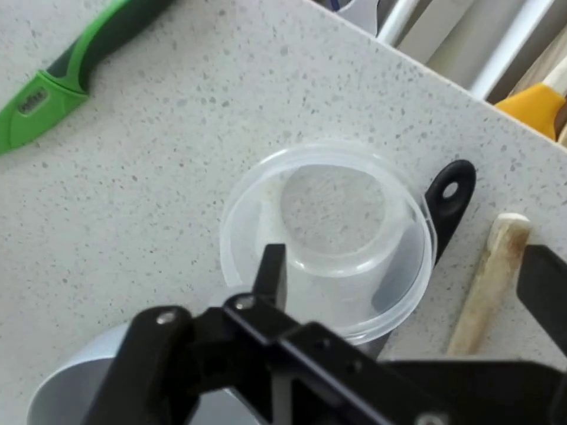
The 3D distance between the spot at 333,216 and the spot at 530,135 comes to 13 cm.
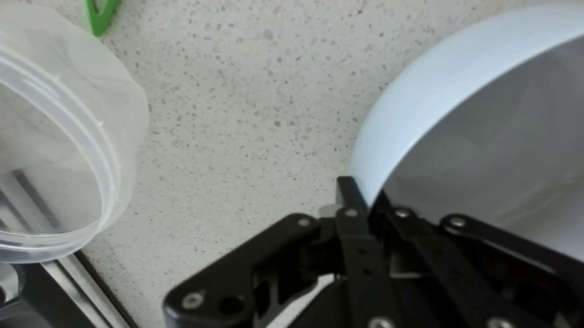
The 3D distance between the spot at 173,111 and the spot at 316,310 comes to 16 cm.
